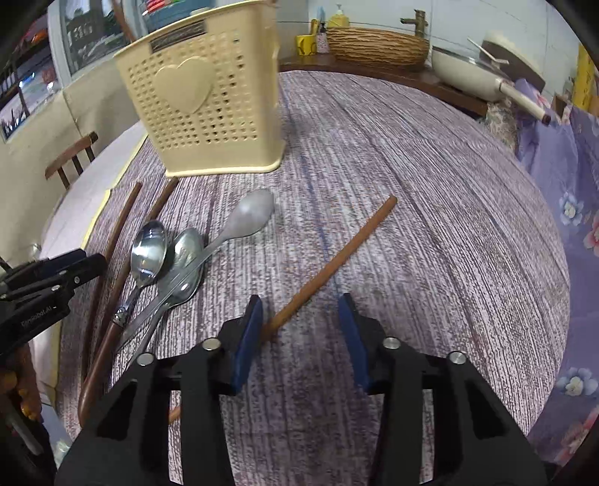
Input: Could you check if the chopstick located at (333, 265) is closer to the camera than 40 centimetres?
1) No
2) Yes
Output: 2) Yes
Input: Could you check if the caddy located at (210, 108) is closer to the camera than 6 centimetres?
1) No
2) Yes
Output: 1) No
Input: Could you check if the point at (206, 96) is closer to the camera than 6 centimetres?
1) Yes
2) No
Output: 2) No
